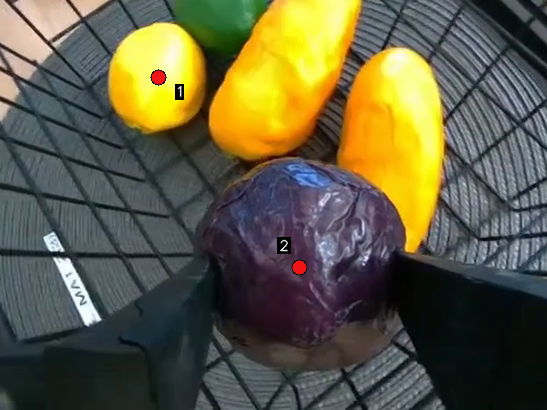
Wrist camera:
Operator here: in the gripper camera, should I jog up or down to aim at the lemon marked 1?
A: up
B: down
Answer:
A
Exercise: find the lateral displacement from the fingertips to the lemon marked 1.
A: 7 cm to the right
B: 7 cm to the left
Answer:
B
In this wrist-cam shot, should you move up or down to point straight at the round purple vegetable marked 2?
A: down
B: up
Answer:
B
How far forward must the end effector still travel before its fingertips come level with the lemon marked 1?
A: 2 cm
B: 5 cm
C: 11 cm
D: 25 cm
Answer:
C
